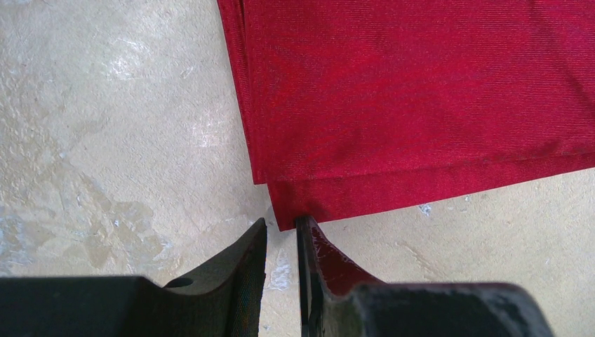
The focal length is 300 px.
Q1. Give me the depth of pixel x=292, y=88.
A) 83mm B) 126mm C) 55mm
A1. B)

Q2. How far back from the lens is pixel x=499, y=88?
A) 498mm B) 134mm C) 259mm
A2. B)

Q3. Estimate the distance from the camera to pixel x=244, y=173.
A) 143mm B) 204mm C) 101mm
A3. A)

Q4. For this image, determine the depth of pixel x=179, y=60.
A) 380mm B) 214mm C) 68mm D) 121mm
A4. D)

